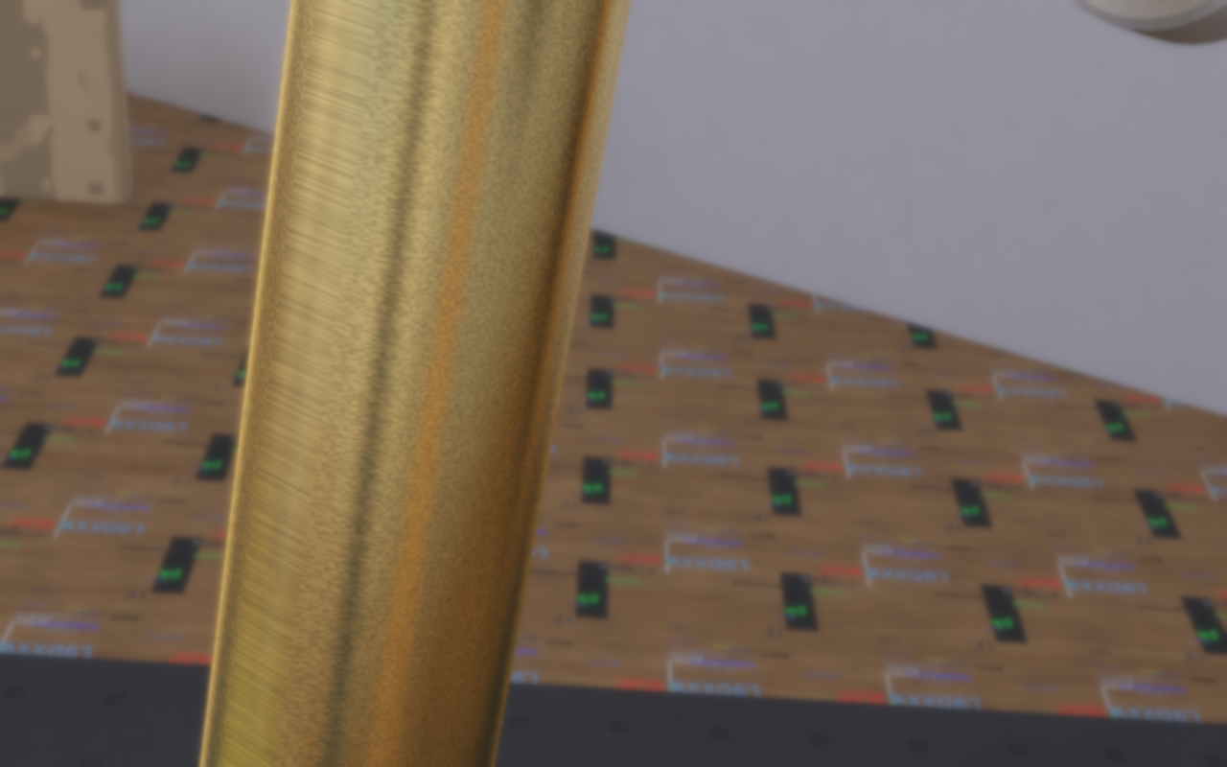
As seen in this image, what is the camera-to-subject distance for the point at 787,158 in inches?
111.98

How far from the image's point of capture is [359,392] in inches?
9.95

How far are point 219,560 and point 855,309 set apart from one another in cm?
113.3

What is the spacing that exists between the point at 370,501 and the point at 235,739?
0.047 metres

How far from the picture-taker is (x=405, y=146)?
0.242 meters

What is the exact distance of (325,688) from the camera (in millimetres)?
267

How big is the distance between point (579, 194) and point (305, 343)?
43mm

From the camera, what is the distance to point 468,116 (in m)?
0.240

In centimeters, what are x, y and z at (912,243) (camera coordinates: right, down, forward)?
(44.7, -21.0, 279.5)

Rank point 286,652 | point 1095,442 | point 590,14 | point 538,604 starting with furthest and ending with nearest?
1. point 1095,442
2. point 538,604
3. point 286,652
4. point 590,14

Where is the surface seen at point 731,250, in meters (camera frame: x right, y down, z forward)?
(0.188, -0.211, 2.960)

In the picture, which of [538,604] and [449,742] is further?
[538,604]

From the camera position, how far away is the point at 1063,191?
2.642 metres

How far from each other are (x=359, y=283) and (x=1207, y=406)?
257.0cm

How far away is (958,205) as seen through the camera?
2733mm

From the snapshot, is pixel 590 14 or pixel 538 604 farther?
pixel 538 604

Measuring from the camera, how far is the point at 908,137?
2730 mm

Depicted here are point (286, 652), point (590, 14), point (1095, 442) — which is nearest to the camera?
point (590, 14)

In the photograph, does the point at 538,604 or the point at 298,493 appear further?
the point at 538,604

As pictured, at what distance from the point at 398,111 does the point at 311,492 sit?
0.055 metres

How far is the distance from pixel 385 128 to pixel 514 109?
1.7 centimetres

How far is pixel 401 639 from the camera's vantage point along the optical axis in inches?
10.44

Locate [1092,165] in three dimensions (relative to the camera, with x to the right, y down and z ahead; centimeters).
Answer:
(66.9, -30.5, 260.6)
